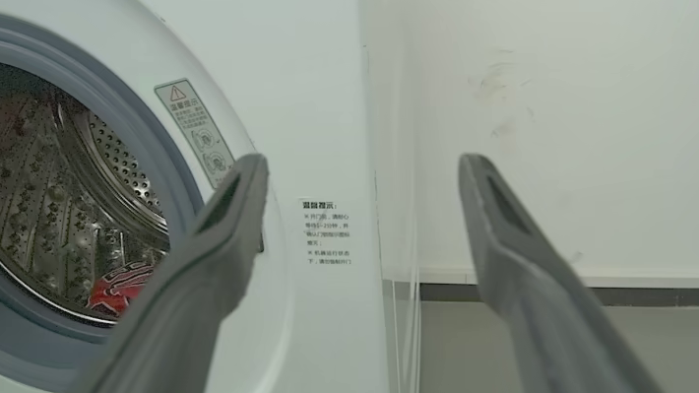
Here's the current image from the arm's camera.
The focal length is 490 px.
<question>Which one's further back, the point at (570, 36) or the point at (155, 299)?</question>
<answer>point at (570, 36)</answer>
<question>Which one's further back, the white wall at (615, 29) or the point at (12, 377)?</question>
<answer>white wall at (615, 29)</answer>
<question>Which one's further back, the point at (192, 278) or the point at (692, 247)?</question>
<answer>point at (692, 247)</answer>
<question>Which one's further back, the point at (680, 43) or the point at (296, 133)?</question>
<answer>point at (680, 43)</answer>
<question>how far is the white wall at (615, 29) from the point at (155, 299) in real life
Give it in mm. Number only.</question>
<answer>900</answer>
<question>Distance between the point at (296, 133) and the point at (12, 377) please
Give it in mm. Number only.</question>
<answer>402</answer>
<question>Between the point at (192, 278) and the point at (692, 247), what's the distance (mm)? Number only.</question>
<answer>1073</answer>
